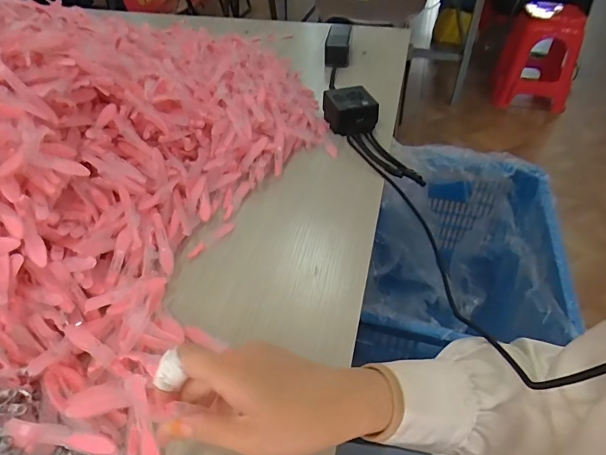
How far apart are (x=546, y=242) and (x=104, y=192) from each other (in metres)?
0.973

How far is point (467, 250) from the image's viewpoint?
3.865 ft

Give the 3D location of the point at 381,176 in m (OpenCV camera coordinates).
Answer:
(0.116, -0.075, 0.605)

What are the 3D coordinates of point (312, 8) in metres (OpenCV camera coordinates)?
(0.045, -1.095, 2.029)

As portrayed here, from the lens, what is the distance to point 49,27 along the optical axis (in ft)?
1.707

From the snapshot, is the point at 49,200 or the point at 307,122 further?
the point at 307,122

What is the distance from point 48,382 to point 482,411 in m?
0.351

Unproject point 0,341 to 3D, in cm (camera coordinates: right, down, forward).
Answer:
(-25.2, 9.5, 33.8)

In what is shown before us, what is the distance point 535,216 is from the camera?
1.079m

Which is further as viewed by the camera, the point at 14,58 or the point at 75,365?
the point at 14,58

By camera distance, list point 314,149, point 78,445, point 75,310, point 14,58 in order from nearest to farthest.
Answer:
point 78,445, point 75,310, point 14,58, point 314,149

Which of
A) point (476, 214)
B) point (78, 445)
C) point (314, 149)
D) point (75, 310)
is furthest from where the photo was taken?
point (476, 214)

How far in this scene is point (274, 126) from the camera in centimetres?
62.6

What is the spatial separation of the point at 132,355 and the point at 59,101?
1.059ft

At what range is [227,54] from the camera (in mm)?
760

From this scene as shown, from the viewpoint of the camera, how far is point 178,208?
0.502 m

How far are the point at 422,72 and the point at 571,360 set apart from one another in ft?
6.705

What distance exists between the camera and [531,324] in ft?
2.981

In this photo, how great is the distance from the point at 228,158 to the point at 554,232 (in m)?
0.827

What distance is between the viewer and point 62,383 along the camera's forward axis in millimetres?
343

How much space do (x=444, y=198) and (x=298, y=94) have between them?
721 millimetres

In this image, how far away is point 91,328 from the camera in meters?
0.384

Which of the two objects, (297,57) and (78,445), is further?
(297,57)
